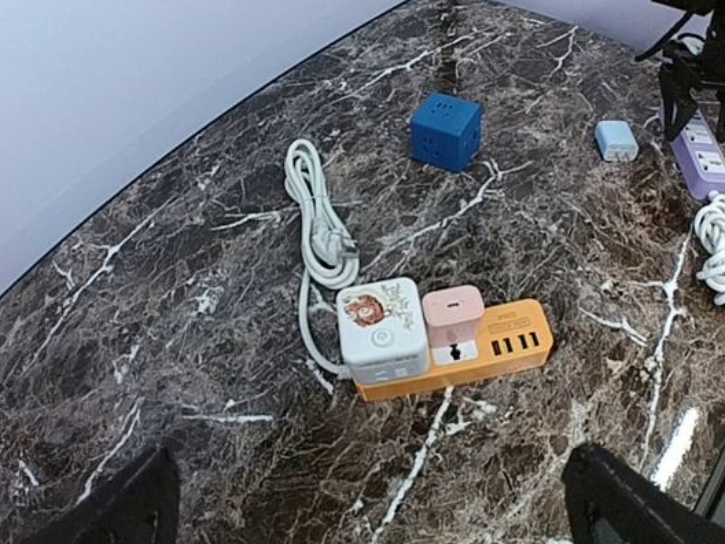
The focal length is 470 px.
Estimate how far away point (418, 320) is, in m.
0.30
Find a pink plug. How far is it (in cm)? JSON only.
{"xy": [455, 309], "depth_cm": 32.4}
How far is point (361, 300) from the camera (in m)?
0.32
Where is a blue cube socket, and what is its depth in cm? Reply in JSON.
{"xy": [446, 124], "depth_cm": 47.2}
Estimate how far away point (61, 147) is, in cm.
50.6
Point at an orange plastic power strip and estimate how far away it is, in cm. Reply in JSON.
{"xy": [512, 341], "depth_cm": 34.6}
